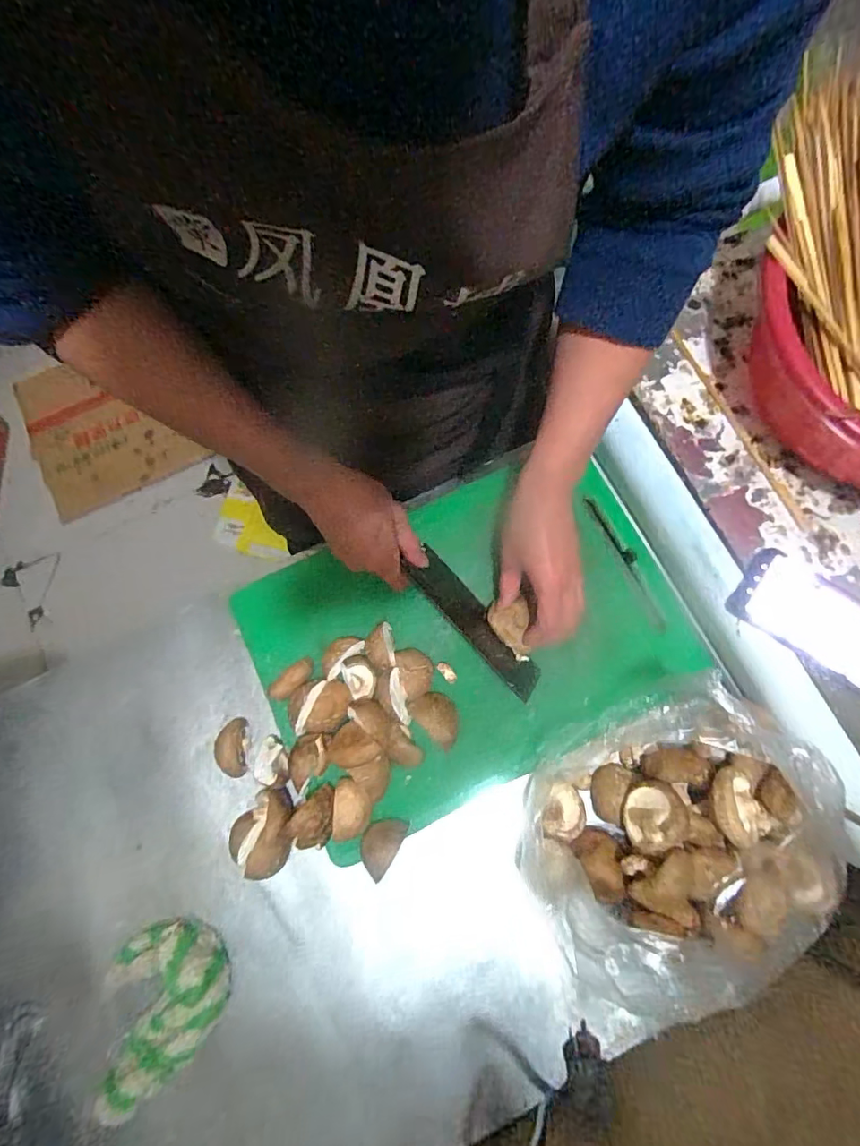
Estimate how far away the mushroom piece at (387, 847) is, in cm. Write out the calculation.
Endpoints: (404, 821), (372, 879)
True span ≈ 6.7 cm
Apparent span = √((404 - 372)² + (879 - 821)²) = 66 px
Focal length ≈ 520 px
Distance = focal length · true span / apparent span = 520 · 6.7 / 66 = 52.8 cm
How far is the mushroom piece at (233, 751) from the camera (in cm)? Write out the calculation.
Endpoints: (234, 718), (234, 778)
True span ≈ 6.6 cm
Apparent span = 778 - 718 = 60 px
Distance = focal length · true span / apparent span = 520 · 6.6 / 60 = 57.2 cm
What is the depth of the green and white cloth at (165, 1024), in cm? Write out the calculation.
Endpoints: (146, 927), (123, 1123)
True span ≈ 19.0 cm
Apparent span = √((146 - 123)² + (1123 - 927)²) = 197 px
Distance = focal length · true span / apparent span = 520 · 19.0 / 197 = 50.2 cm
